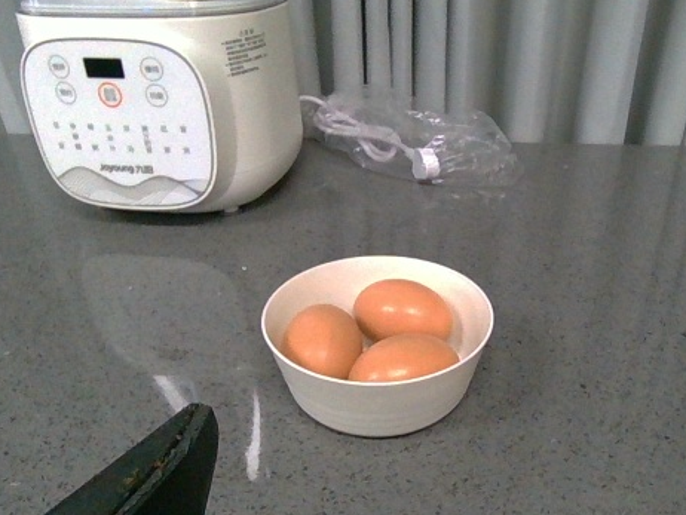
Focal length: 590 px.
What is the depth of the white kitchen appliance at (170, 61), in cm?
45.7
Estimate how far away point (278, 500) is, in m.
0.260
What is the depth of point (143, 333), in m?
0.365
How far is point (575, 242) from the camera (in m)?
0.478
